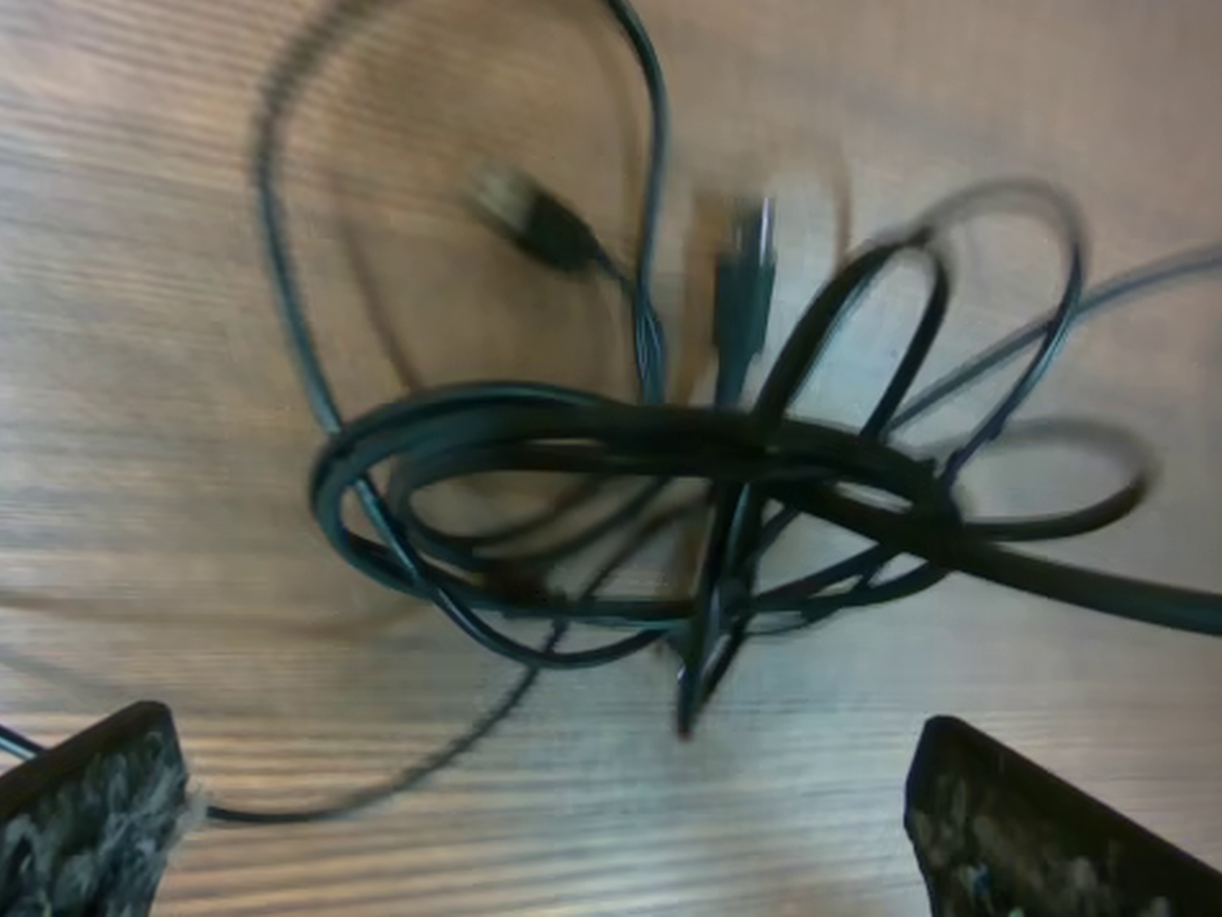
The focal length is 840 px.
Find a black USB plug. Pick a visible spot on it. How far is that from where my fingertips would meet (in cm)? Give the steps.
Where the fingertips would meet: pixel (547, 752), depth ≈ 9.5 cm
Black USB plug: pixel (535, 219), depth ≈ 19.6 cm
Ahead = object depth - fingertip depth = 19.6 - 9.5 = 10.1 cm
Right of the fingertips ≈ -0.4 cm
Down from the fingertips ≈ -8.9 cm
Straight-line distance = √(ahead² + right² + down²) = √(10.1² + (-0.4)² + (-8.9)²) = 13.5 cm
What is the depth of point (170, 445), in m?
0.181
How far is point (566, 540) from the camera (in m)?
0.224
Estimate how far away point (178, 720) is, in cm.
20.0
